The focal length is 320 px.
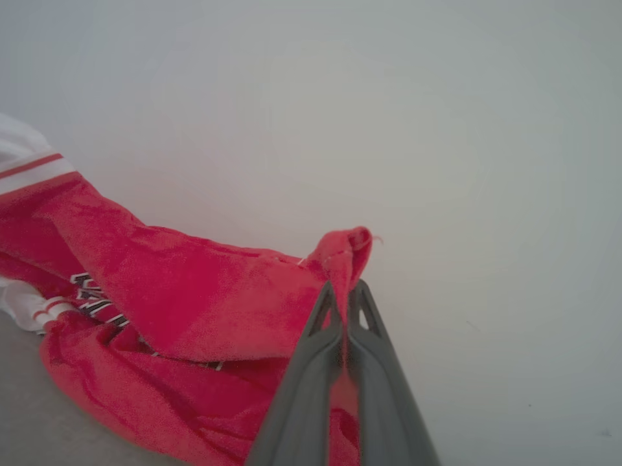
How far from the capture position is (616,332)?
247 millimetres

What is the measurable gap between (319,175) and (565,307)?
0.252 m

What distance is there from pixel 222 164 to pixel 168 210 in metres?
0.068

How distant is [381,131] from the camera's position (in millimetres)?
309

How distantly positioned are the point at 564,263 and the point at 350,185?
0.203 metres

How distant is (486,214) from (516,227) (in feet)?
0.091

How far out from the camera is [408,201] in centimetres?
29.7

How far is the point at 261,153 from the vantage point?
1.071 feet

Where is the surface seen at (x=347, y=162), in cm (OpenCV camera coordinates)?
(3.6, -7.0, 31.4)

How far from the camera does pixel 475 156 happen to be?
0.283 meters

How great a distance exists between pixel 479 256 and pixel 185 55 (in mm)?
363

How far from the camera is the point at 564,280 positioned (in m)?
0.256

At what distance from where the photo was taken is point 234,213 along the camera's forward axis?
1.040 ft

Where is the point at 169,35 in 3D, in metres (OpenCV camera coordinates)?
(-0.152, -0.213, 0.351)

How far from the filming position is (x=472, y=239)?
27.8 cm

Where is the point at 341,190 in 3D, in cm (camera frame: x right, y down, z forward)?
(2.9, -4.1, 31.0)

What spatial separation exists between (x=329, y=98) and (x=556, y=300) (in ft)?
0.932

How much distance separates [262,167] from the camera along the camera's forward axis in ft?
1.063
